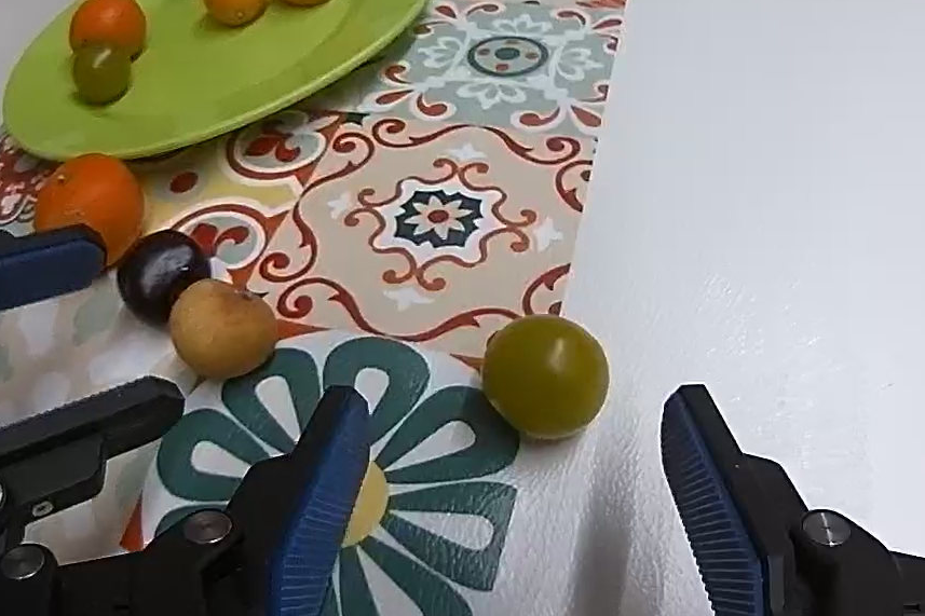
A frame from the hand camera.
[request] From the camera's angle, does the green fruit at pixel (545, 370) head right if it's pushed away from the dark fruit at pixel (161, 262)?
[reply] yes
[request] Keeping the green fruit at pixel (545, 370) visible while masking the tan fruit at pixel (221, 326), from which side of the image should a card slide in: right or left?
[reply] left
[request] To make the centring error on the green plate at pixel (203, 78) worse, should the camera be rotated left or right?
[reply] right
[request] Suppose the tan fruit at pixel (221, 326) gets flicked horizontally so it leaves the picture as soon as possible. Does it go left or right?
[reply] left
